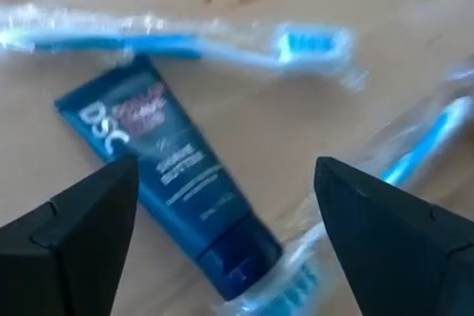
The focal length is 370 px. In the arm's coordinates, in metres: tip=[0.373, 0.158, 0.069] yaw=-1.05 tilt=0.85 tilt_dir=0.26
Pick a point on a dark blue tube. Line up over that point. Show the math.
Dark blue tube: at (125, 114)
Going straight down, the gripper lands at: (192, 205)
Offset right in the image ≈ -0.028 m
Offset up in the image ≈ 0.037 m
Image right, in the arm's axes = (cos(yaw), sin(yaw)) = (cos(-1.05), sin(-1.05)) = (0.498, -0.867)
Image up, in the arm's axes = (-sin(yaw), cos(yaw)) = (0.867, 0.498)
Move = offset right × image right + offset up × image up = -0.028 × (0.498, -0.867) + 0.037 × (0.867, 0.498) = (0.018, 0.043) m
Goal = tip + move = (0.373, 0.158) + (0.018, 0.043) = (0.391, 0.201) m
Distance to move = √(0.018² + 0.043²) = 0.047 m
Already lined up (within 0.02 m)? 0.047 ≥ 0.02, so no
